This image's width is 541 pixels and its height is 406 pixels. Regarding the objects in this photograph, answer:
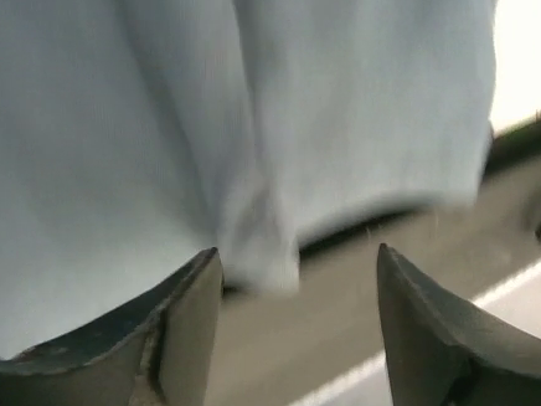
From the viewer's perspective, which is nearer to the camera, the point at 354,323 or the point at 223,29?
the point at 223,29

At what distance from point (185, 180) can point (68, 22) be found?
0.195 ft

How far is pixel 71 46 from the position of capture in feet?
0.40

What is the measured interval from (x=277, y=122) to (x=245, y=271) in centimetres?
5.4

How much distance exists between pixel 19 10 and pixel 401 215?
18.1 centimetres

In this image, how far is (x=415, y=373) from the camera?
0.10m

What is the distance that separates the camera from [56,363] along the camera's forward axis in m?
0.07

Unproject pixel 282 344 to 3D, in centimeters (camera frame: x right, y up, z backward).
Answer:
(0.6, -7.2, -24.6)

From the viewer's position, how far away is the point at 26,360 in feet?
0.23

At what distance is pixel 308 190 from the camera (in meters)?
0.19

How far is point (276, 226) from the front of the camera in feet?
0.55

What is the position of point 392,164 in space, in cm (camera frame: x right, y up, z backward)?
(5.1, 1.6, -20.2)

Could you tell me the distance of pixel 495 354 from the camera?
0.07m

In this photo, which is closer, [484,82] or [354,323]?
[484,82]

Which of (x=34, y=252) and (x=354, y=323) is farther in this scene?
(x=354, y=323)

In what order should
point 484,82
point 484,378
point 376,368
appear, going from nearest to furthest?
point 484,378
point 484,82
point 376,368

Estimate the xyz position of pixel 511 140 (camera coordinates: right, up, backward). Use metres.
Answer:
(0.128, 0.033, -0.250)

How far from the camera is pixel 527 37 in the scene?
0.21 metres

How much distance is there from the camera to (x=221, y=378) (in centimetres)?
23.7

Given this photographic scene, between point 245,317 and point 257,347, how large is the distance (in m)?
0.03

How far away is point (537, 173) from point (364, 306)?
131mm

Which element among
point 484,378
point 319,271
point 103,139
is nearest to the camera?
point 484,378
